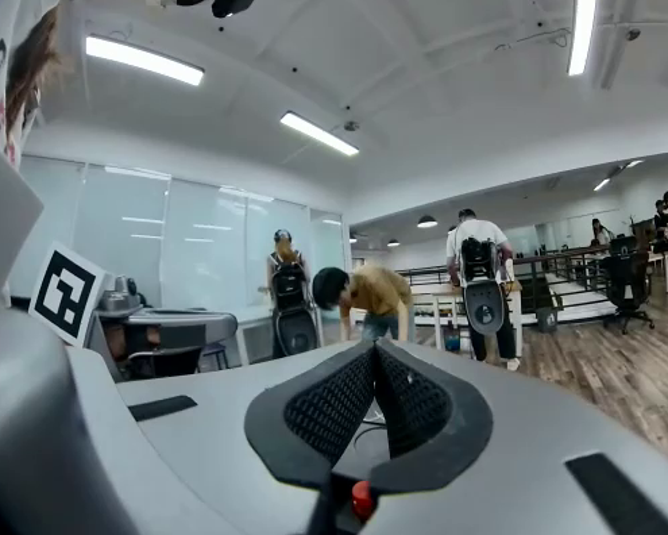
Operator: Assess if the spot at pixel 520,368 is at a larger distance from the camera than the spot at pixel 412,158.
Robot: no
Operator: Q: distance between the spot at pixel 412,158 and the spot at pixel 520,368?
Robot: approx. 3.64 m
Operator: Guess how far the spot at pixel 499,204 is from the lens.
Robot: approx. 4.63 m
